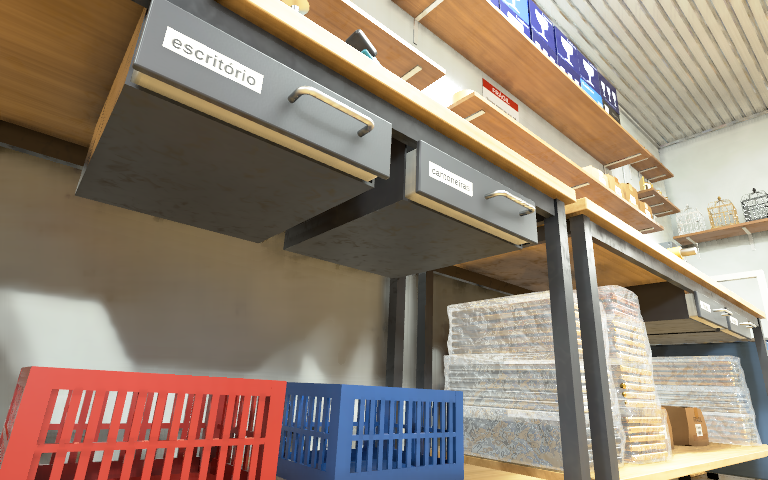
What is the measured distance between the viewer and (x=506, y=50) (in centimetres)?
197.4

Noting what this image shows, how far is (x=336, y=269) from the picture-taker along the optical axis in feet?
4.21

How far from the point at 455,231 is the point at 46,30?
0.69 m

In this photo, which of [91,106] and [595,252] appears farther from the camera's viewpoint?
[595,252]

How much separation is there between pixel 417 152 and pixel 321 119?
186 mm

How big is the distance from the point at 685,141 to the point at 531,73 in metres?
2.45

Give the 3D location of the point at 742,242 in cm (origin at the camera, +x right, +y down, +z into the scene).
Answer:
(267.0, 1.9, 323.1)

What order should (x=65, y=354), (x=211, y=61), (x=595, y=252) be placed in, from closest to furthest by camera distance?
(x=211, y=61) < (x=65, y=354) < (x=595, y=252)

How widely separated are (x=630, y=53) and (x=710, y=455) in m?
2.46

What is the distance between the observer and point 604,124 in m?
2.46

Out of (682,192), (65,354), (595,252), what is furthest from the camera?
(682,192)

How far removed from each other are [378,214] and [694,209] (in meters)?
3.75

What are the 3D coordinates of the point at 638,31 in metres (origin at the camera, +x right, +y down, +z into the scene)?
(1.569, -1.285, 2.675)

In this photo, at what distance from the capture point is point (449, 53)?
1.95m

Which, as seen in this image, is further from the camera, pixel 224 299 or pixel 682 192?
pixel 682 192

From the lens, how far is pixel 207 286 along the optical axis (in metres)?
1.03

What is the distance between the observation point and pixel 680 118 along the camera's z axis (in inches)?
136.45

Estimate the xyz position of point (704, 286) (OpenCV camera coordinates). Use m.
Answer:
(1.226, 0.178, 1.659)

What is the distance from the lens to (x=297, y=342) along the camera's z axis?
1.15 metres

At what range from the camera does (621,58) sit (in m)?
2.89

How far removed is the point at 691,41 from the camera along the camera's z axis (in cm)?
272.9

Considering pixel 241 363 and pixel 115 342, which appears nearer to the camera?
pixel 115 342

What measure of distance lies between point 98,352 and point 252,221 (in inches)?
16.13
